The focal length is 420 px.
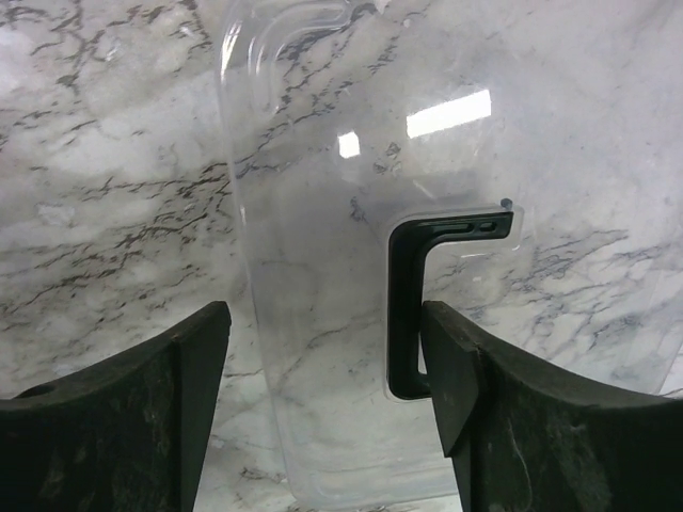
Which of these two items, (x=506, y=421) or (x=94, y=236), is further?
(x=94, y=236)

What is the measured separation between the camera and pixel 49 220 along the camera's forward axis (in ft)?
0.446

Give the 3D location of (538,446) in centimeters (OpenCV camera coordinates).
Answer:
(3.0, 2.9, 6.5)

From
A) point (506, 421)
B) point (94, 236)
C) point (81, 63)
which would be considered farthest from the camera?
point (94, 236)

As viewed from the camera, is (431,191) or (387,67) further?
(431,191)

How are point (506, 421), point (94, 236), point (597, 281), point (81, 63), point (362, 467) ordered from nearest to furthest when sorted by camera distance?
point (506, 421)
point (81, 63)
point (94, 236)
point (597, 281)
point (362, 467)

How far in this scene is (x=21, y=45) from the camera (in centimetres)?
11.2

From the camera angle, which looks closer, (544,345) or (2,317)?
(2,317)

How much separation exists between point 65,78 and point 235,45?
49 millimetres

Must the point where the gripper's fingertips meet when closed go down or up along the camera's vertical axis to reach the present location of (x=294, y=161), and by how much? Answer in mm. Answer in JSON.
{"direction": "up", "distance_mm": 49}

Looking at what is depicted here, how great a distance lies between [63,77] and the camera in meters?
0.117

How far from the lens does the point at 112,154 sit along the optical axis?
5.05 inches

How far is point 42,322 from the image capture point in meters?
0.154

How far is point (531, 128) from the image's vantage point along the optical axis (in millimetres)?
141

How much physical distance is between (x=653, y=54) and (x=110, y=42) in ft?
0.541

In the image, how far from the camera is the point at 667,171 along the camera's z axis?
0.155 metres

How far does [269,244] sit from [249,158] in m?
0.032

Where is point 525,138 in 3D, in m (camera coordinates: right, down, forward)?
(0.062, -0.041, 0.142)

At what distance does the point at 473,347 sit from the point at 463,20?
9.4cm

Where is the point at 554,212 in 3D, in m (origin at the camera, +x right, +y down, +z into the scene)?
(0.080, -0.017, 0.157)

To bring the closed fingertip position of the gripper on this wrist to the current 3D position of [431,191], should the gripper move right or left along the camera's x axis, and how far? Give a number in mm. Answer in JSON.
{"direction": "right", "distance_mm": 38}

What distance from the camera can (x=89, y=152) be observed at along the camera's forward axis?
0.127 m

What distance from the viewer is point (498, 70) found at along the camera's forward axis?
13.0cm

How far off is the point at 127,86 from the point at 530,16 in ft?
0.395

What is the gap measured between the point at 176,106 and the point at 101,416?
0.297 feet

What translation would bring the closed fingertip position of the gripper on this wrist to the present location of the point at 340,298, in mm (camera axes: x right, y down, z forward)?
(6, -3, 15)

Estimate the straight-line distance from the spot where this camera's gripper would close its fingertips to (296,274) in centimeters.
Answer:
1.8
